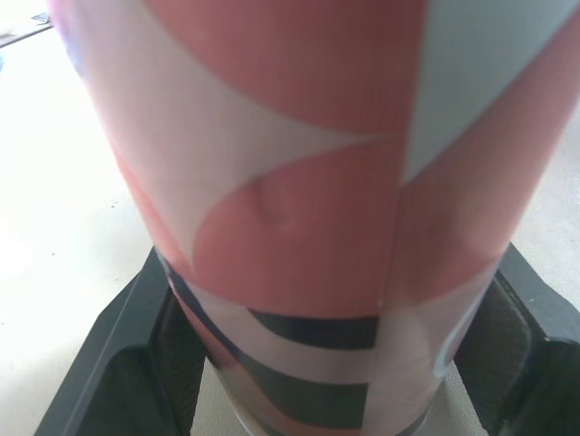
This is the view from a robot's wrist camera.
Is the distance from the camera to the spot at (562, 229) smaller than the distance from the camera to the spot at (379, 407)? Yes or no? no
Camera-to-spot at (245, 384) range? 0.06 m
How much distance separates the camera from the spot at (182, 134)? 0.05 m
